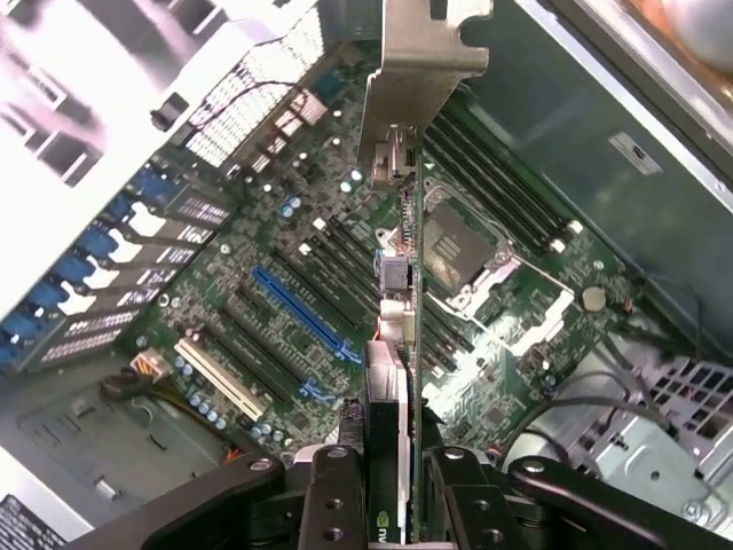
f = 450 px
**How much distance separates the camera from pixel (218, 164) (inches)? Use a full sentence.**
The z-distance from the camera to pixel (218, 164) is 12.4 in.

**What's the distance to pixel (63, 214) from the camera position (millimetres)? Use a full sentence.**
Looking through the camera, pixel (63, 214) is about 207 mm away.

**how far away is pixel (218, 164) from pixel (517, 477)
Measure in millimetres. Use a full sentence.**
Going straight from pixel (517, 477) to pixel (218, 164) covers 286 mm.

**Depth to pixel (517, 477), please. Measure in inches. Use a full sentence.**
The distance from the camera to pixel (517, 477) is 3.8 in.

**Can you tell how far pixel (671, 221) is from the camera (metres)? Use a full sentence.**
The range from the camera to pixel (671, 221) is 0.272 m.

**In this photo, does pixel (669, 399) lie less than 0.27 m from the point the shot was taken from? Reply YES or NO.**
NO

